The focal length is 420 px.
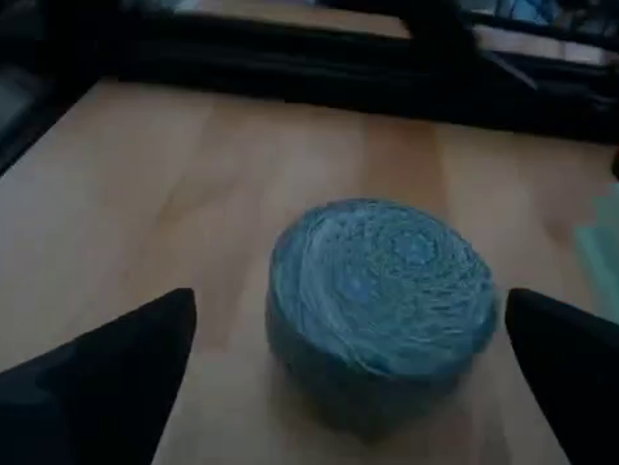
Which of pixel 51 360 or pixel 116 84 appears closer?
pixel 51 360

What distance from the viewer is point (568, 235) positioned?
183 mm

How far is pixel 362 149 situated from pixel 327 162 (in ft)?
0.072

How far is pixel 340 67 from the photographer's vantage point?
0.243 metres

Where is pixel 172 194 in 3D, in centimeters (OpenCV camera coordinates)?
(-5.7, -1.6, 17.6)

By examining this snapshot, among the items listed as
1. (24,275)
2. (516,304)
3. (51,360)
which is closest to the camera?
(51,360)

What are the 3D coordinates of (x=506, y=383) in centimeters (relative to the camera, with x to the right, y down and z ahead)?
(6.1, 4.7, 13.1)

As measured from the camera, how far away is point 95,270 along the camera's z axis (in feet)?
0.477

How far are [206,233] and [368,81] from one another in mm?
137

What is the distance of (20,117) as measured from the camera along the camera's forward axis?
0.672 feet

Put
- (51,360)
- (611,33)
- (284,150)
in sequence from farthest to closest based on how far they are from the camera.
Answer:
(611,33) > (284,150) > (51,360)

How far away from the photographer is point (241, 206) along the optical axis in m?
0.175

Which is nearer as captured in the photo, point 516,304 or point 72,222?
point 516,304

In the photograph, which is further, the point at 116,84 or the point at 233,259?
the point at 116,84

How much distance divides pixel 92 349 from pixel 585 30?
371 mm

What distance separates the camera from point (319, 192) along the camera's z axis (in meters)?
0.187

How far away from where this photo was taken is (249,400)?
11.9cm

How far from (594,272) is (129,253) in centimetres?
17.7

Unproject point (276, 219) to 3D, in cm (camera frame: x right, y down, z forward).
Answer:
(-1.4, -0.5, 17.3)

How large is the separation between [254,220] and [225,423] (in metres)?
0.080

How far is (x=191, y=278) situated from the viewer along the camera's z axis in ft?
0.484

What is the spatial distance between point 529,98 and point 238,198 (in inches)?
6.96

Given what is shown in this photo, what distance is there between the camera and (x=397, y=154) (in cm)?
21.3
